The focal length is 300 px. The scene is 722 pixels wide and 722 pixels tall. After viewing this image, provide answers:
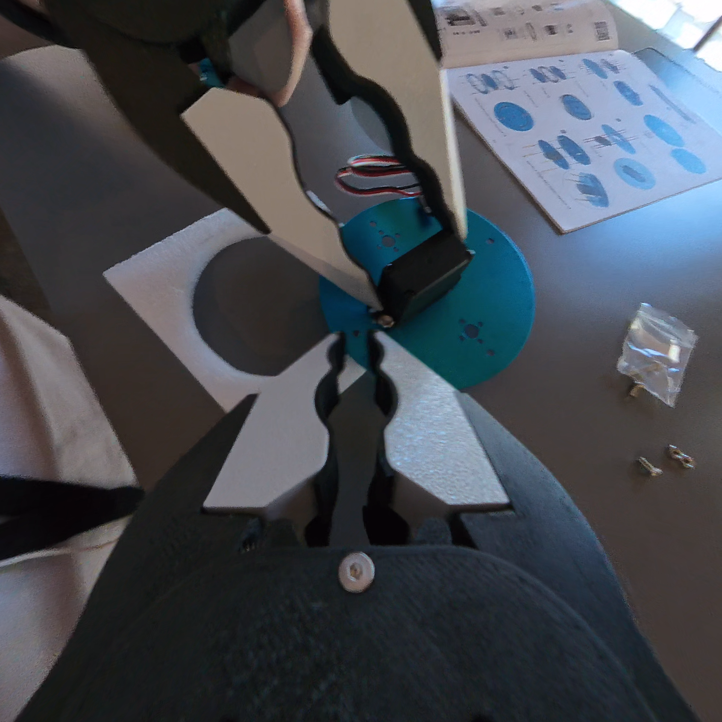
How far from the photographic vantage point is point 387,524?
139mm

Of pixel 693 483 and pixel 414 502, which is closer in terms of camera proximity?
pixel 414 502

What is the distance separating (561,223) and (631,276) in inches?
2.53

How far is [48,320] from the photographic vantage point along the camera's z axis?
0.578 feet

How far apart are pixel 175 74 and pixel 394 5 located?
0.07 metres

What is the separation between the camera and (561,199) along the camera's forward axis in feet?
0.81

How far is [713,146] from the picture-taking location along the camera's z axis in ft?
1.03

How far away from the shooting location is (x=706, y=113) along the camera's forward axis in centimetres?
34.1

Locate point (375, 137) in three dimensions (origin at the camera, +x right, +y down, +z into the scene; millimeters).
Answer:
(7, -112, 152)

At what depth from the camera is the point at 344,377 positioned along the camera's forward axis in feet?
0.52

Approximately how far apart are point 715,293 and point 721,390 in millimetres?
87

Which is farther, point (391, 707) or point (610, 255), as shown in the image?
point (610, 255)

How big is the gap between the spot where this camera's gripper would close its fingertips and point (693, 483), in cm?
20.5

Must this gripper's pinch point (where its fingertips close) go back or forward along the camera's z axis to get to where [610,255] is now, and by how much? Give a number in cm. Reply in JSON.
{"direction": "forward", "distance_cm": 7.8}

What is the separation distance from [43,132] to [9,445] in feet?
0.67

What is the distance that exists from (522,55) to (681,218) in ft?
0.78

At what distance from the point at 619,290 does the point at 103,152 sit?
364 millimetres

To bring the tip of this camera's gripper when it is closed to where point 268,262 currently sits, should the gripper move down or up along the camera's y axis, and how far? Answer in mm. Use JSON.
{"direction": "up", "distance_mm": 46}

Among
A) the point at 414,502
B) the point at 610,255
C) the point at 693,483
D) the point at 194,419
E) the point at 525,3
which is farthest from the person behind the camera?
the point at 525,3

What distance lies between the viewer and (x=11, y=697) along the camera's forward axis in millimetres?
100

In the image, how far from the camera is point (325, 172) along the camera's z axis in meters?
0.22

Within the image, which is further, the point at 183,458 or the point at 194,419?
the point at 194,419

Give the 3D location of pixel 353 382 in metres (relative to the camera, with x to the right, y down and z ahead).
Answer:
(-0.004, 0.012, 0.163)

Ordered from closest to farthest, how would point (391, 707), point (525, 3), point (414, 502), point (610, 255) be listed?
point (391, 707) → point (414, 502) → point (610, 255) → point (525, 3)

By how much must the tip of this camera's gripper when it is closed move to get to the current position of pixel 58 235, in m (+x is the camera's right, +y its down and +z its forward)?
(-0.168, -0.057, 0.017)

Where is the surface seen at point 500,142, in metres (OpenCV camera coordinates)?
(0.122, -0.191, 0.265)

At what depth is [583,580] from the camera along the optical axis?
0.172ft
